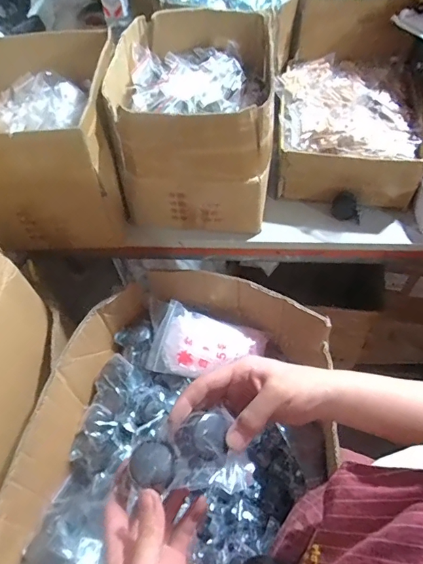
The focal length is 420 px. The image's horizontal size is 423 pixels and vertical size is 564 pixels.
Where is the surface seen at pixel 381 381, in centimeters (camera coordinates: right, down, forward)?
(18.0, 10.6, 44.4)

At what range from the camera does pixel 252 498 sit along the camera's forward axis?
0.746 meters

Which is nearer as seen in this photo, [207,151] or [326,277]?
[207,151]

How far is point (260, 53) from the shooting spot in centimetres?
81.6

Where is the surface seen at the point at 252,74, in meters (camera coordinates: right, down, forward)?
(0.083, -0.415, 0.847)

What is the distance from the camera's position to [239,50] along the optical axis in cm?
83.6

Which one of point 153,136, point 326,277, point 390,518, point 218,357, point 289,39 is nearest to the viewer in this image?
point 390,518

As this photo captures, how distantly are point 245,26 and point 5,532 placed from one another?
922 millimetres

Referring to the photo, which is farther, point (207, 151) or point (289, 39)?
point (289, 39)

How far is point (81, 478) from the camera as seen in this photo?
0.731 meters

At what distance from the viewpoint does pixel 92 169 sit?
24.91 inches

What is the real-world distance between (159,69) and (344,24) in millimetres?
398

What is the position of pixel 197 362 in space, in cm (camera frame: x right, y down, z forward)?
(-2.6, 14.6, 75.7)

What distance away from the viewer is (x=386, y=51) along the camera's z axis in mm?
887

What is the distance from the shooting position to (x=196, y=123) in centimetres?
59.5

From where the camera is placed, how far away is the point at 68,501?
689mm

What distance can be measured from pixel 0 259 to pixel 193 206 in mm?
319

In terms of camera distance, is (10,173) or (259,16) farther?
(259,16)

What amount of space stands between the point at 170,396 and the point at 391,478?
0.519 meters

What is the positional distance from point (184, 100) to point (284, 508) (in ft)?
2.444

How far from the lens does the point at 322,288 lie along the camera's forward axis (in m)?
1.318

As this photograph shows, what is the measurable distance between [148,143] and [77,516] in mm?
601

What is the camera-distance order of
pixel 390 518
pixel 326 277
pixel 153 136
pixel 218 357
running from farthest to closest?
pixel 326 277 > pixel 218 357 > pixel 153 136 > pixel 390 518
